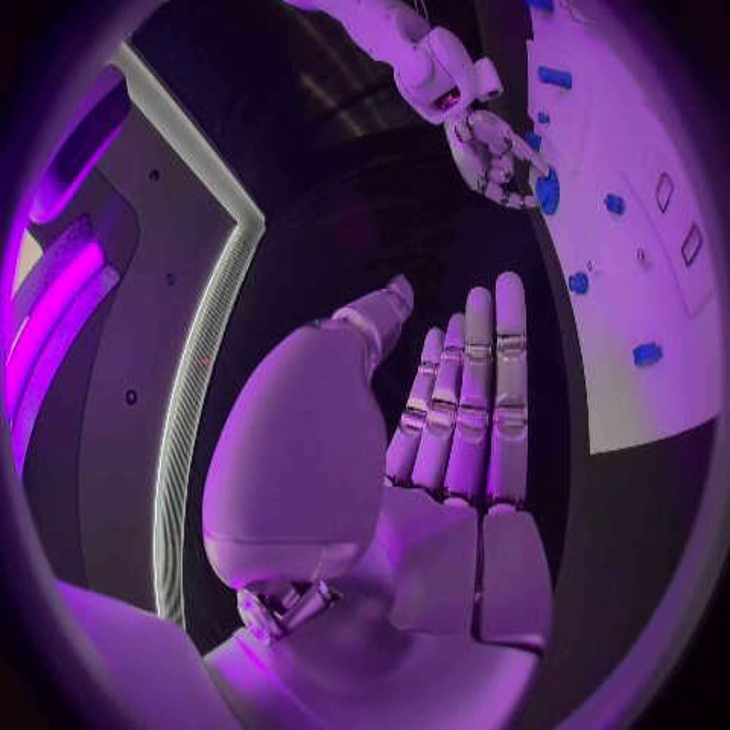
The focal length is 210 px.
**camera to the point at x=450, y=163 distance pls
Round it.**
Approximately 31 inches.

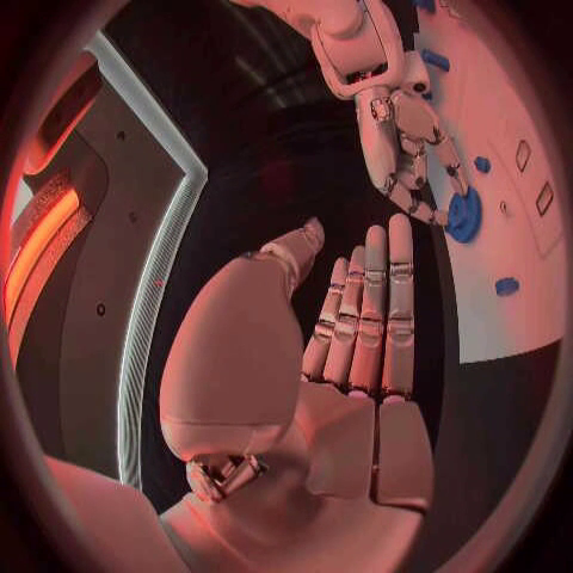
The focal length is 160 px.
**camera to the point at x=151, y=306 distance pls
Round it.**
Approximately 37 inches.

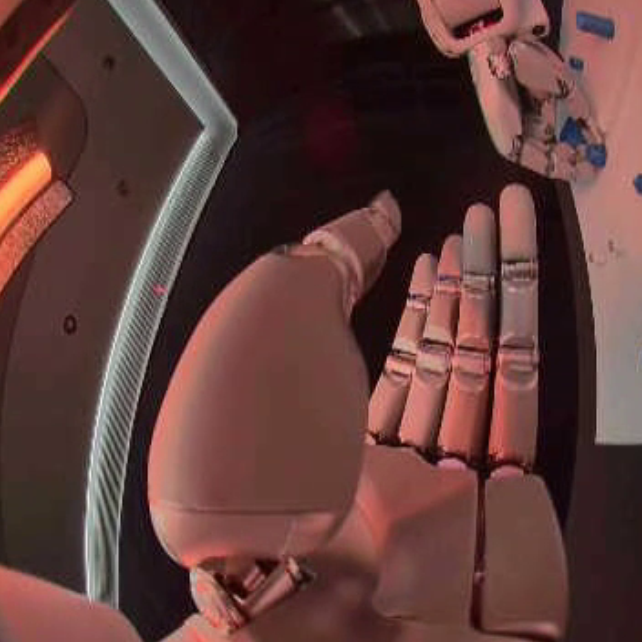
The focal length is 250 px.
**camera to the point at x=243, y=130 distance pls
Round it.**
Approximately 54 inches.

